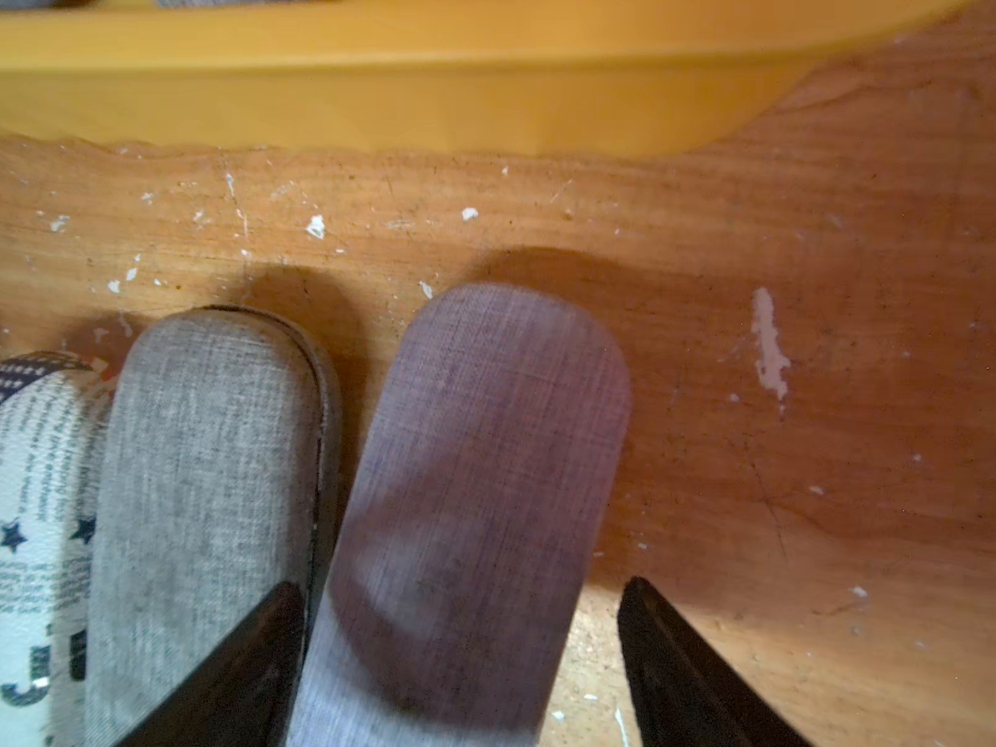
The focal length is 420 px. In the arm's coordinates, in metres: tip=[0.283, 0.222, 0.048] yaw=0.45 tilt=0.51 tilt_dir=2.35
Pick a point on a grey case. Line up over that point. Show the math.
Grey case: pixel (202, 465)
Where the gripper would land: (467, 604)
Gap right in the image ≈ -0.070 m
Gap up in the image ≈ 0.026 m
Image right, in the arm's axes = (cos(yaw), sin(yaw)) = (cos(0.45), sin(0.45)) = (0.900, 0.435)
Image up, in the arm's axes = (-sin(yaw), cos(yaw)) = (-0.435, 0.900)
Move = gap right · image right + gap up · image up = -0.070 · (0.900, 0.435) + 0.026 · (-0.435, 0.900) = (-0.074, -0.007) m
New position = tip + move = (0.283, 0.222) + (-0.074, -0.007) = (0.209, 0.215) m
Length of the move = √((-0.074)² + (-0.007)²) = 0.074 m
Lined up already (within 0.02 m)? 0.074 ≥ 0.02, so no
